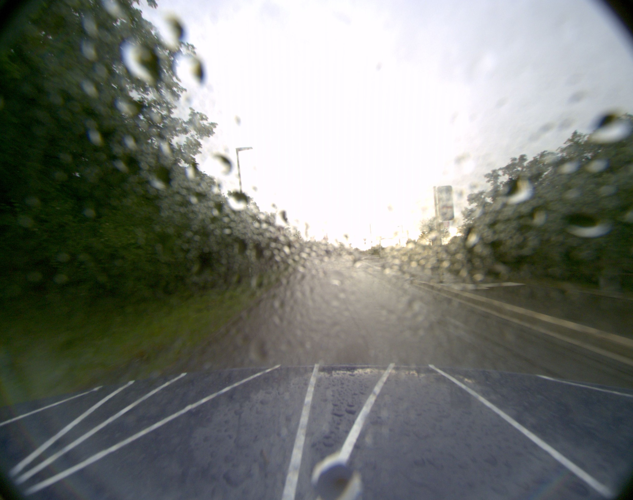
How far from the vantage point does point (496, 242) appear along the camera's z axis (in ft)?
26.8

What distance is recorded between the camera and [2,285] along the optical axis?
16.7 ft

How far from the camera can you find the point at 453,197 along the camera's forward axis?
27.4 feet

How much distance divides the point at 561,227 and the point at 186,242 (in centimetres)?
1251

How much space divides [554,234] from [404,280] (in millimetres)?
5078

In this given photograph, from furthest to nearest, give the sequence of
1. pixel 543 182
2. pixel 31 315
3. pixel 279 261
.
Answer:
pixel 279 261 > pixel 543 182 > pixel 31 315

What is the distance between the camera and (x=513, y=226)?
839 cm

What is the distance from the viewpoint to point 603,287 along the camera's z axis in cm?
536

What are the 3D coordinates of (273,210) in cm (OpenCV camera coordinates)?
(-599, -572, 3001)

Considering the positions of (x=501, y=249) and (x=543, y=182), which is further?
(x=543, y=182)

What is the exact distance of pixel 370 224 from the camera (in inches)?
1589

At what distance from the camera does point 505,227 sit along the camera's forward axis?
25.9 ft

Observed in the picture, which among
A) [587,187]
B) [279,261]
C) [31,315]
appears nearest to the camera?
[31,315]

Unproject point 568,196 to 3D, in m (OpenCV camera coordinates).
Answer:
(7.13, -1.60, 6.33)

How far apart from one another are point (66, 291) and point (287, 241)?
47.6ft

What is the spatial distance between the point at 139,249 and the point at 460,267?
1458cm

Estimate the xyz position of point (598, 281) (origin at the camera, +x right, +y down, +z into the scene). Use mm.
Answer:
(7289, 755, 5774)

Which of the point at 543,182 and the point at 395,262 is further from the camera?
the point at 395,262

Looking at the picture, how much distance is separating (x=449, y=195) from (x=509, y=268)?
12.2ft

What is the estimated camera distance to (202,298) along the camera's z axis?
8.22 metres

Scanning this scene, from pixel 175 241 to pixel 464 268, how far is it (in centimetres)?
1343

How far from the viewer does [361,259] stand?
26359mm

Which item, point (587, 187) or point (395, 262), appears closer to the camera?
point (587, 187)
